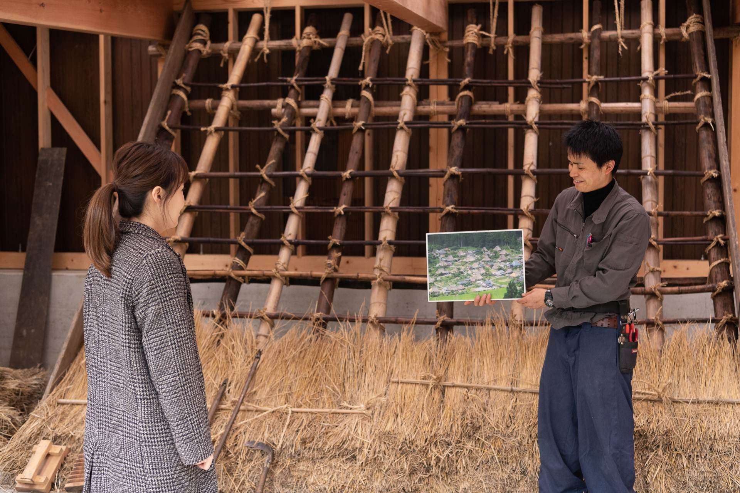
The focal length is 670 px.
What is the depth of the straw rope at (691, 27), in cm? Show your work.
Opposite edges: (680, 33), (702, 19)
Physical size ≈ 15.5 cm
Size in the image = √((702 - 680)² + (33 - 19)²) = 26 px
Depth = focal length × physical size / size in the image = 670 × 15.5 / 26 = 399.4 cm
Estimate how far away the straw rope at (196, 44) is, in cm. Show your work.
Opposite edges: (201, 23), (201, 56)
Physical size ≈ 22.0 cm
Size in the image = 56 - 23 = 33 px
Depth = focal length × physical size / size in the image = 670 × 22.0 / 33 = 446.7 cm
